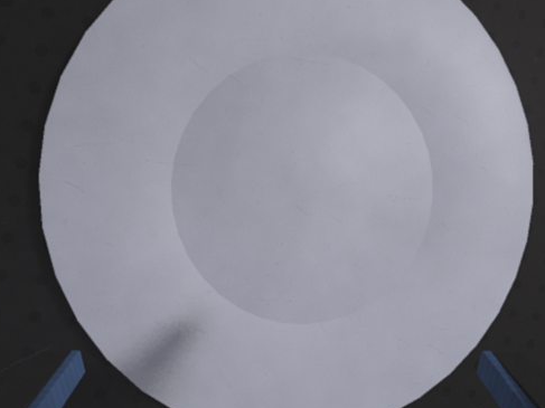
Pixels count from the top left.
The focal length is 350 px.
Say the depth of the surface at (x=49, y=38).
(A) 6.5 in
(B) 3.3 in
A
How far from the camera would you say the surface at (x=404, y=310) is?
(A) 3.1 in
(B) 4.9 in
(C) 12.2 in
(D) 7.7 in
D
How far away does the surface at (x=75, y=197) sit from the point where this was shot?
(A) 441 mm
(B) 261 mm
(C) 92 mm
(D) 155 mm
D
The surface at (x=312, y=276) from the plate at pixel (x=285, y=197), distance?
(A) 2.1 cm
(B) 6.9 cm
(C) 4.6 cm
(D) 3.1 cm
C
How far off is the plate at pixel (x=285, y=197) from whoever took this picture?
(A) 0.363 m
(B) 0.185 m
B
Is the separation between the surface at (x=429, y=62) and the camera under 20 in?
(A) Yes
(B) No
A
